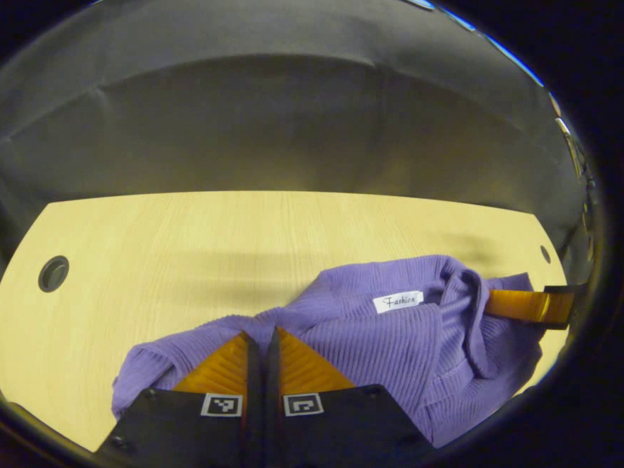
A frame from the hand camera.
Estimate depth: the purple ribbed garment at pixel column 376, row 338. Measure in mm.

Approx. 141 mm

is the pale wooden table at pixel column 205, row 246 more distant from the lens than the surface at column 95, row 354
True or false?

True

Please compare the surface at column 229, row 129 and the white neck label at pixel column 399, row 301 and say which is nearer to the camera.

The white neck label at pixel column 399, row 301

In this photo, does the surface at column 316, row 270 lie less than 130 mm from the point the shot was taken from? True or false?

False

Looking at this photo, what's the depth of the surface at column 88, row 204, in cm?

Approx. 22.2 cm

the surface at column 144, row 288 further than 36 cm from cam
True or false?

False

